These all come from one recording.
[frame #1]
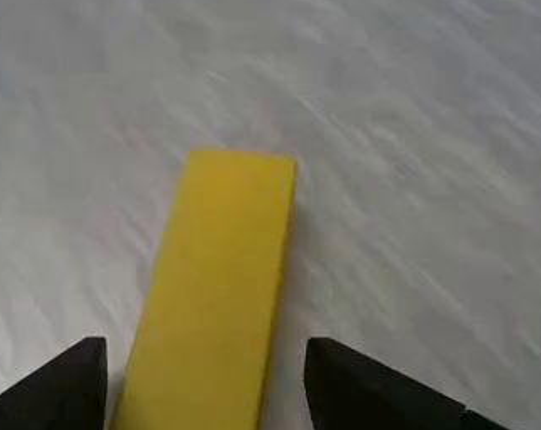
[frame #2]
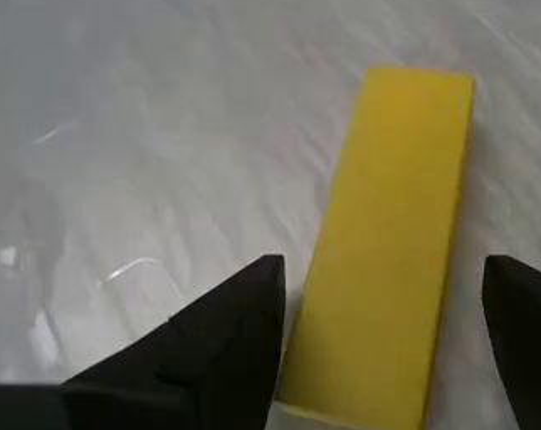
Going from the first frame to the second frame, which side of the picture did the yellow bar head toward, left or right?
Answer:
Right.
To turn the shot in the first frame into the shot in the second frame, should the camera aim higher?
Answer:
No.
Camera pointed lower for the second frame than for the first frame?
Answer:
Yes.
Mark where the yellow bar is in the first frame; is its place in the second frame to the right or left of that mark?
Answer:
Right.
